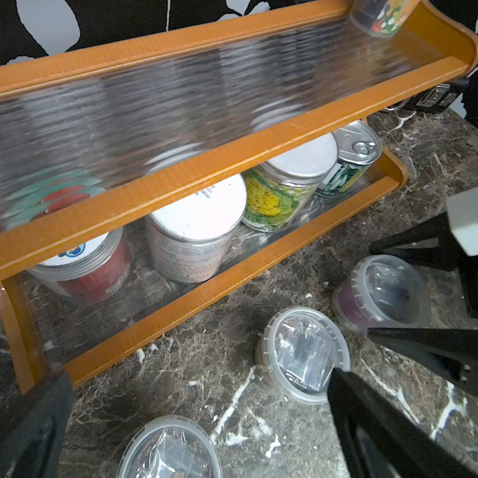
Lining up with the white jar at <190, 230> — what's the left/right and up/down move for the gripper? Give it in centimetres.
0.8 centimeters left, 0.0 centimeters up

Sideways move to line up with the red jar at <86, 273>, please. Give it in centimetres.
8.5 centimeters left

Along the approach direction, how far must the gripper still advance to reach the red jar at <86, 273>? Give it in centimetres.
~10.3 centimeters

From where this photo was taken, how far away is the white jar at <190, 230>? Give it in centimetres.
~19.7 centimeters

